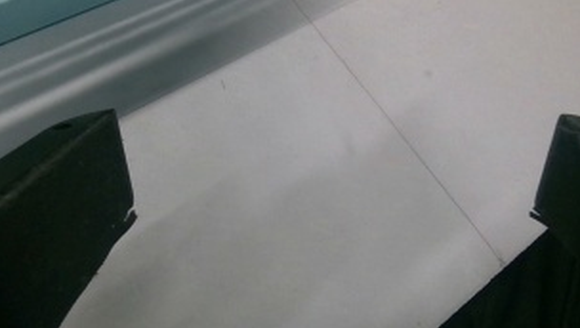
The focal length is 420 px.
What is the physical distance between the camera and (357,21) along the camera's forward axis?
0.16 meters

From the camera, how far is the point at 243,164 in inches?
5.27

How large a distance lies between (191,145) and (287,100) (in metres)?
0.04

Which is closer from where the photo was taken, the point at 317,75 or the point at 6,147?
the point at 6,147

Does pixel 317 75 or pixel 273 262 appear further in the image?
pixel 317 75

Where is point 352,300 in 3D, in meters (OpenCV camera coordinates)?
(0.019, 0.041, 0.123)

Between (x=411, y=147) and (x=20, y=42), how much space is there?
135 millimetres

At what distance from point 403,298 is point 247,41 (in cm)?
10.2

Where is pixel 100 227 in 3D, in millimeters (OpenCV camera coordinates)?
(-36, 12, 79)

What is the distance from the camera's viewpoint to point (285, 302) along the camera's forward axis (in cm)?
12.0

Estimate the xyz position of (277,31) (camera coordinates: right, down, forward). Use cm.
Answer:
(-0.4, -4.9, 15.3)

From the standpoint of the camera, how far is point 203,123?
0.14m

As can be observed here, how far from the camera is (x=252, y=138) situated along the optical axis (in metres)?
0.14

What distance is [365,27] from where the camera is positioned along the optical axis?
159mm

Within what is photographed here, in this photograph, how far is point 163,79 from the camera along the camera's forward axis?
0.14 meters

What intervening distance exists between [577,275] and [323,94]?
0.341ft

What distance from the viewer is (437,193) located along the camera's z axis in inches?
5.45

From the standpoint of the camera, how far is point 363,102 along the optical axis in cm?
14.7

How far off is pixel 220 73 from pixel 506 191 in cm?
10.8
